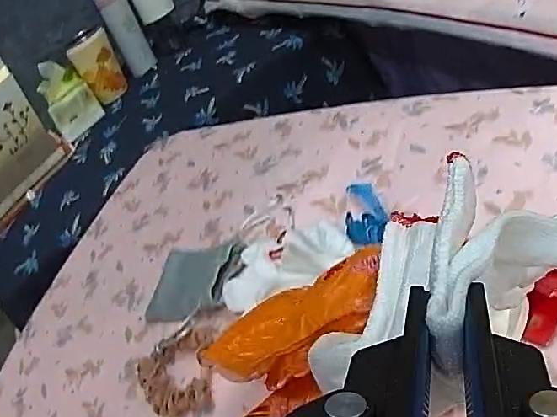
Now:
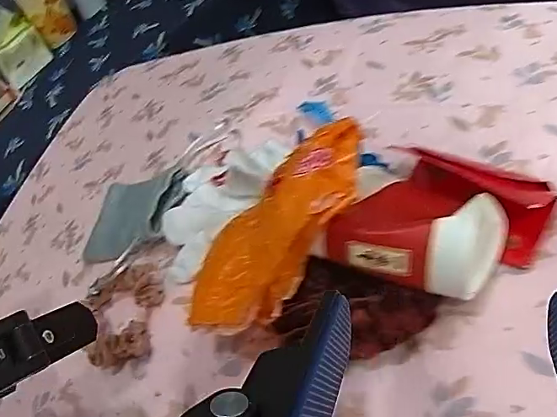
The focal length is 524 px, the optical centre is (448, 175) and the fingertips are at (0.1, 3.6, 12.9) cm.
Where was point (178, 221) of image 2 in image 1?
[237, 291]
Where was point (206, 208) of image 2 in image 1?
[264, 280]
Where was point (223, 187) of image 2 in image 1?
[279, 261]
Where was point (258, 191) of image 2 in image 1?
[311, 267]
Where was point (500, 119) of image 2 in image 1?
[529, 204]
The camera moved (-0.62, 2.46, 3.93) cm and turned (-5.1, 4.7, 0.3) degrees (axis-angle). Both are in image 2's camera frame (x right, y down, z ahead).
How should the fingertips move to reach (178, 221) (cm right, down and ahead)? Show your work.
Match in image 1: (237, 291)
Lens distortion: too large to triangulate
Depth by eye ~ 30.9 cm
Right of the camera ~ -17.7 cm
Down from the camera ~ 3.0 cm
Offset = (right, down, depth) - fingertips = (-17.7, 3.0, 30.9) - (0.1, 3.6, 12.9) = (-17.8, -0.6, 18.0) cm
If I closed now, would that point be between the fingertips? no
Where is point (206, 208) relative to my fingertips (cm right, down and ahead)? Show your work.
Match in image 1: (264, 280)
Lens distortion: too large to triangulate
Depth by eye ~ 31.9 cm
Right of the camera ~ -15.9 cm
Down from the camera ~ 2.2 cm
Offset = (right, down, depth) - fingertips = (-15.9, 2.2, 31.9) - (0.1, 3.6, 12.9) = (-16.0, -1.4, 19.0) cm
If I closed now, would that point be between the fingertips? no
